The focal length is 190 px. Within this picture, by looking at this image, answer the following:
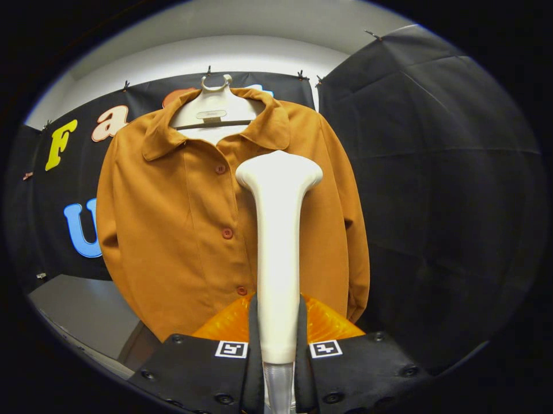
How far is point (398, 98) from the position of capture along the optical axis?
49.5 cm

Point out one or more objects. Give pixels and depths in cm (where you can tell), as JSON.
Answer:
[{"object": "black booth wall", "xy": [425, 172], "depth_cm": 47.0}, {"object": "steamer", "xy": [278, 241], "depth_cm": 13.0}, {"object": "grey table", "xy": [79, 316]}, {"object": "shirt", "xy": [177, 230], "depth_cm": 24.4}, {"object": "pale hanger", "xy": [215, 109]}]

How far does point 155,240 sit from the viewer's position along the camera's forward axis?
0.234m

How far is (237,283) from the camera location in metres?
0.256

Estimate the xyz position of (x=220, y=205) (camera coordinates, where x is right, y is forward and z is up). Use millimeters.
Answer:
(-79, 259, 3)

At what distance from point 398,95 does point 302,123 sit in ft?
1.895

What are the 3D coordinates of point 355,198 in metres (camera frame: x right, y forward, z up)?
(0.143, 0.320, 0.020)

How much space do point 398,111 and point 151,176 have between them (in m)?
0.807

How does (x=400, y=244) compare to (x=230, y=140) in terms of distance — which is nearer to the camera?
(x=230, y=140)

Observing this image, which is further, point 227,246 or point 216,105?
point 216,105

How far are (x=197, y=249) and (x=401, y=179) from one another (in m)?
0.678

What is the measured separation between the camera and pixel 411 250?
1.723ft

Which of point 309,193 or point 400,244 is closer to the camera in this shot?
point 309,193

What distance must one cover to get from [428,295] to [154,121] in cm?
91.9

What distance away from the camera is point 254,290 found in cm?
26.1

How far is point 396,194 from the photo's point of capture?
23.51 inches

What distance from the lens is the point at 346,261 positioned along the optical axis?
0.301m

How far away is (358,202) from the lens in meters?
0.326
